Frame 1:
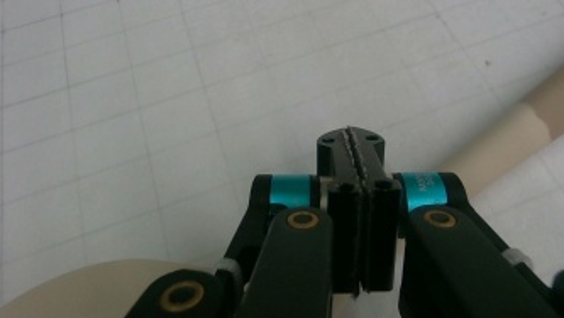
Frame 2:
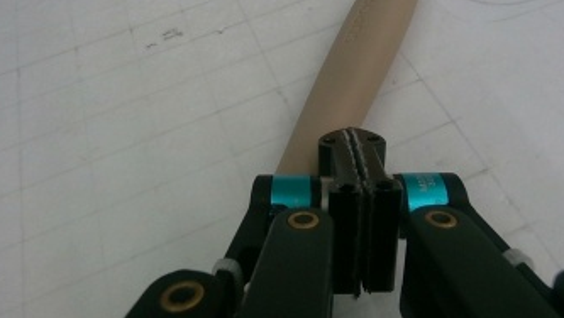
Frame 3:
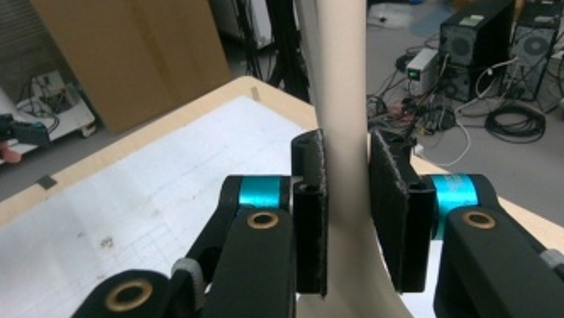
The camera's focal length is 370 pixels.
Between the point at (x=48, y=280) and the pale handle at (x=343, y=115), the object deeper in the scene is the point at (x=48, y=280).
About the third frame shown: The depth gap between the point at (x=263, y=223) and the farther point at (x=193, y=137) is 60.3 cm.
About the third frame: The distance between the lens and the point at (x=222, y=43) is 252.7 cm.
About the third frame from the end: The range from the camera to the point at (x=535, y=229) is 10.3 cm.
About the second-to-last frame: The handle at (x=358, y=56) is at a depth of 10.0 cm.
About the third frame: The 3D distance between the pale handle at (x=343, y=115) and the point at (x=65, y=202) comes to 61.9 cm.
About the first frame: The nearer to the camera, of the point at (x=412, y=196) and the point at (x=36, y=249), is the point at (x=412, y=196).
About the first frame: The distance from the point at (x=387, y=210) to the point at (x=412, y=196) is 0.6 cm.
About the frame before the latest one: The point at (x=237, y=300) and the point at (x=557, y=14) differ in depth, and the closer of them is the point at (x=237, y=300).
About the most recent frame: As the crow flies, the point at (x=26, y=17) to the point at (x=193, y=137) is 220.9 cm.
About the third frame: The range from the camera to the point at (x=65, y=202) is 60.4 cm.
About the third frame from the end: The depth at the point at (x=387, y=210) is 7.1 cm.
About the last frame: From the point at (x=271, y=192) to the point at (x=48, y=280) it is 52.0 cm.
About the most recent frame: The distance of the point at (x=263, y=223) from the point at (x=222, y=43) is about 261.6 cm.
